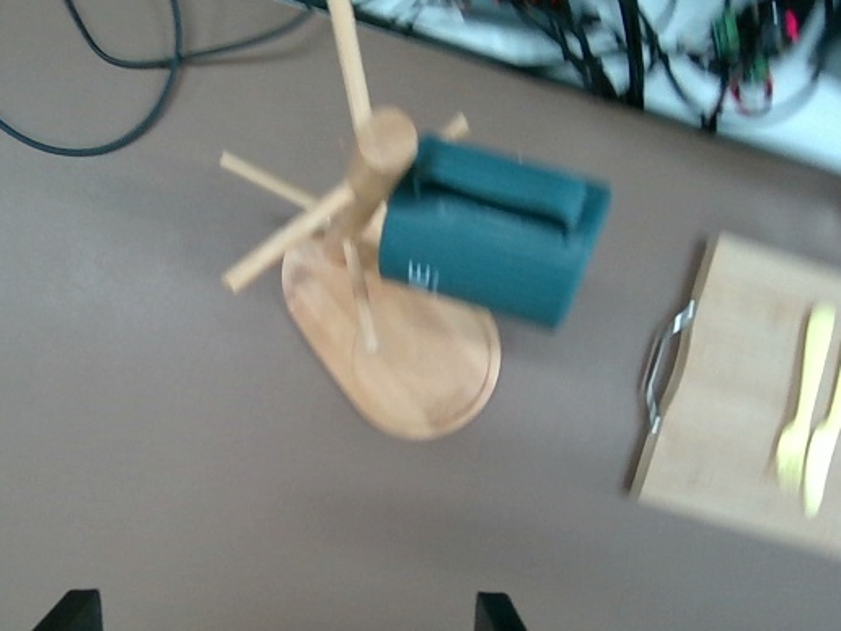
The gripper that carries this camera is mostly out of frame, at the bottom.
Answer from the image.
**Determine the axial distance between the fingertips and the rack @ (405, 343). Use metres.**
0.380 m more.

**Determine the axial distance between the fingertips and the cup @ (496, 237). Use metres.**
0.132 m more.

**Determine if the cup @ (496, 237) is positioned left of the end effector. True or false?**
False

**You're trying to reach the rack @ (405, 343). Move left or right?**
That's right.

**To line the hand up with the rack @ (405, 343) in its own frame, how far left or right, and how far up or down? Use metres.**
The gripper should go 0.075 m to the right and 0.069 m up.

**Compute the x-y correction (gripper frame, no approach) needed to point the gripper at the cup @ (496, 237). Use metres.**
To center the cup @ (496, 237) on the tool axis, the gripper moves 0.086 m to the right and 0.120 m up.

